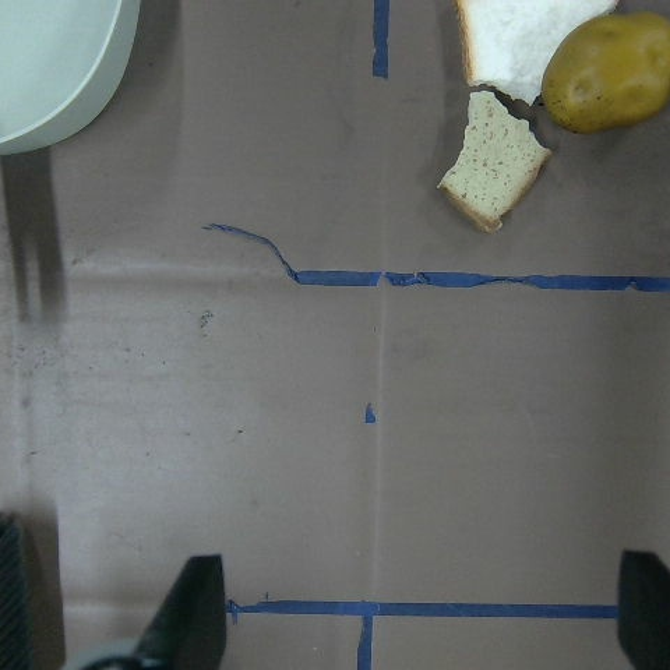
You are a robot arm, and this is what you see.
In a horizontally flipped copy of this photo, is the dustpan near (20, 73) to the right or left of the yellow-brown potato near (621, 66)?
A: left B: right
B
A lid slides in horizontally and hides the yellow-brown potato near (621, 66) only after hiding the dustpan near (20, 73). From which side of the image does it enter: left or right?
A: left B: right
A
